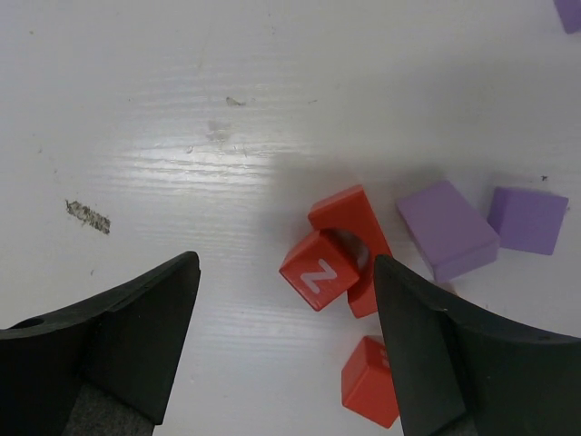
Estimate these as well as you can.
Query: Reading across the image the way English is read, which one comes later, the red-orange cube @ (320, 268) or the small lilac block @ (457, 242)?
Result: the small lilac block
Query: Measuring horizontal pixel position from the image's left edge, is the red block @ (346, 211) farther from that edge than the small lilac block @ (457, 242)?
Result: no
